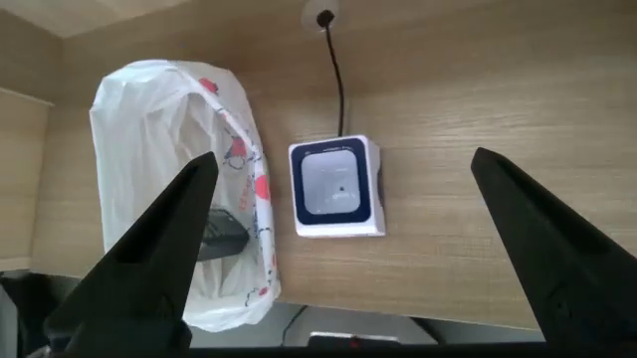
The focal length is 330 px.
(1) Compute the depth of the surface at [53, 213] in camera coordinates.
[A] 59.7 cm
[B] 31.8 cm
[C] 17.0 cm
Solution: [A] 59.7 cm
(2) whether the surface at [284, 254] is farther from the viewer than the surface at [90, 228]
[A] No
[B] Yes
Solution: [A] No
(3) Is the surface at [315, 172] or the surface at [114, 153] the nearer one?
[A] the surface at [315, 172]
[B] the surface at [114, 153]
Solution: [A] the surface at [315, 172]
(4) Range to the surface at [408, 258]?
[A] 36.8 cm
[B] 17.9 cm
Solution: [A] 36.8 cm
